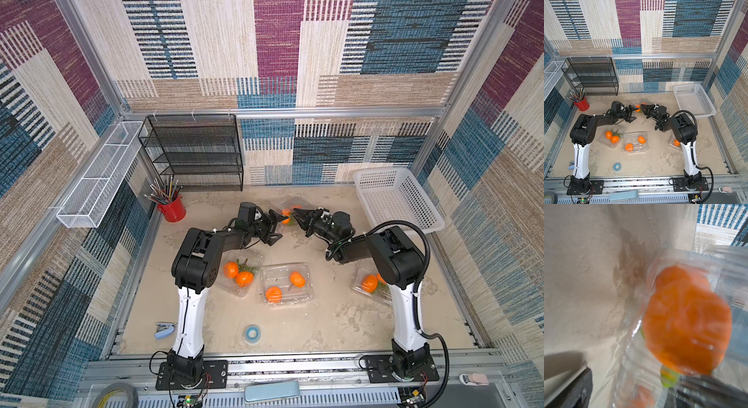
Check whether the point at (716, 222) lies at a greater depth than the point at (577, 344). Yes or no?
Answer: yes
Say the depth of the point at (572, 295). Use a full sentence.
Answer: The distance between the lens and the point at (572, 295) is 6.5 centimetres.
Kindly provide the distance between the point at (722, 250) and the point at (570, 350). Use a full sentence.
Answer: Measured point to point, the point at (722, 250) and the point at (570, 350) are 48.2 centimetres apart.
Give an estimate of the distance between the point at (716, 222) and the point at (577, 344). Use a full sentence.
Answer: Taking depth into account, the point at (716, 222) and the point at (577, 344) are 40.8 centimetres apart.
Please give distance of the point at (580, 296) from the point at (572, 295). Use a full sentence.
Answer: The real-world distance between the point at (580, 296) and the point at (572, 295) is approximately 0.5 centimetres.
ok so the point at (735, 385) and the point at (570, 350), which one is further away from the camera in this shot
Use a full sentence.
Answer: Of the point at (735, 385) and the point at (570, 350), the one with the larger depth is the point at (735, 385).
